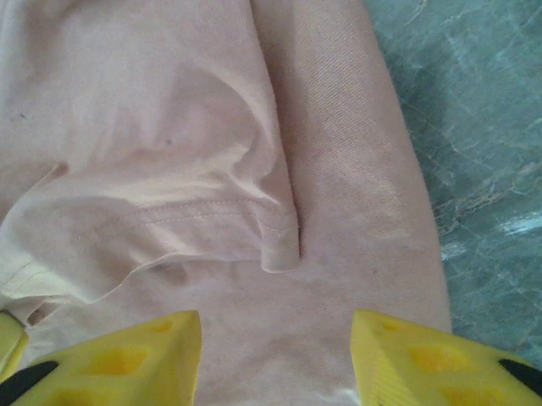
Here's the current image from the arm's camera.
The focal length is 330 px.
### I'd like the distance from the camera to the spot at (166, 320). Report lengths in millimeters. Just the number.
83

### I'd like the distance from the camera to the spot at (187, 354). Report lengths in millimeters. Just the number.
81

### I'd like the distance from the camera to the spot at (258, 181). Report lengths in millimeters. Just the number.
117

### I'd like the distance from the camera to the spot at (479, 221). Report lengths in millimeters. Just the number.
121

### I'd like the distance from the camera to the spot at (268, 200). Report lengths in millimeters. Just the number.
122

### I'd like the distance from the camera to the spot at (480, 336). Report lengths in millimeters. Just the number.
134

